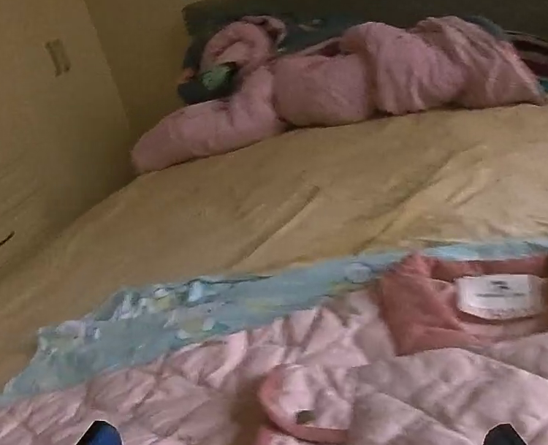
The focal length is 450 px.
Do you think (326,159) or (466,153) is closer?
(466,153)

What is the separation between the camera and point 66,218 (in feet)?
7.63

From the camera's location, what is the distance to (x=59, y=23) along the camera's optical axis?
7.545 ft

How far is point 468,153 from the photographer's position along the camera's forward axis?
0.87 m

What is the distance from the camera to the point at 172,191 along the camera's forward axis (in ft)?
4.18

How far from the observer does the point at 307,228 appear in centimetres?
75.9

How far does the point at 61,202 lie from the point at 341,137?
1.73 metres

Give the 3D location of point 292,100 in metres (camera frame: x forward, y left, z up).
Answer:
(1.391, -0.055, 0.389)

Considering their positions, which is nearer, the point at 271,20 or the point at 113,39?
the point at 271,20

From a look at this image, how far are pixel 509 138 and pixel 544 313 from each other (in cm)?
64.0

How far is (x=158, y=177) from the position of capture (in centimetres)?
145.3

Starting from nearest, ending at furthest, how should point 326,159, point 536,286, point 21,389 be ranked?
point 536,286 → point 21,389 → point 326,159

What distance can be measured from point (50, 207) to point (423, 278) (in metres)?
2.25

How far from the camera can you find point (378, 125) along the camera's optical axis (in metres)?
1.24

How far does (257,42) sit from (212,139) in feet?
1.35

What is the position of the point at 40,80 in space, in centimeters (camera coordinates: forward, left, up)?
(218.9, 129.3, 84.1)

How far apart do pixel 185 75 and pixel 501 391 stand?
5.455 feet

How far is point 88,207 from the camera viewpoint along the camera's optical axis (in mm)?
2463

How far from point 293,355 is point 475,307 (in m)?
0.19

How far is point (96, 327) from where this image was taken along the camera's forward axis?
662 mm

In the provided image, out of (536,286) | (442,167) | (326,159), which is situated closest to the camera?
(536,286)

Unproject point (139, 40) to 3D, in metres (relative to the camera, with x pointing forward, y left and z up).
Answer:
(2.469, 0.801, 1.116)

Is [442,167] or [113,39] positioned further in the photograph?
[113,39]
